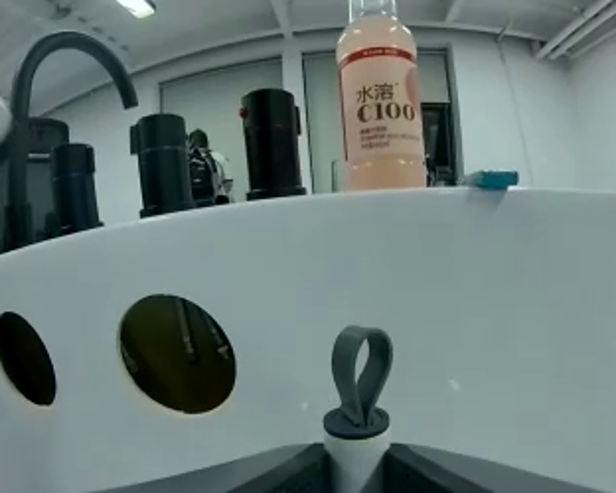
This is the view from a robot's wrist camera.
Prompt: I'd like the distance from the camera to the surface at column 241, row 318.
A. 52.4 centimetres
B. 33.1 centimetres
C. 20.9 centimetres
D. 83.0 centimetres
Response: C. 20.9 centimetres

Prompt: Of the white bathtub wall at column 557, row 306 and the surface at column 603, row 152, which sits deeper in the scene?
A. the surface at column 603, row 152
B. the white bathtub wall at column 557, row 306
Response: A. the surface at column 603, row 152

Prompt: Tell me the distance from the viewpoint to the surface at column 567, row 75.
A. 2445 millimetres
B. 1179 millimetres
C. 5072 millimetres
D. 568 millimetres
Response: A. 2445 millimetres

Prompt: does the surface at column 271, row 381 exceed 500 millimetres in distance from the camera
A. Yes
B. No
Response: B. No

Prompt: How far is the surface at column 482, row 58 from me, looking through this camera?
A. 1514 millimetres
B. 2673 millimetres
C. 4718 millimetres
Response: B. 2673 millimetres

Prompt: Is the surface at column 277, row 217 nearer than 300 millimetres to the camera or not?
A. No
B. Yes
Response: B. Yes

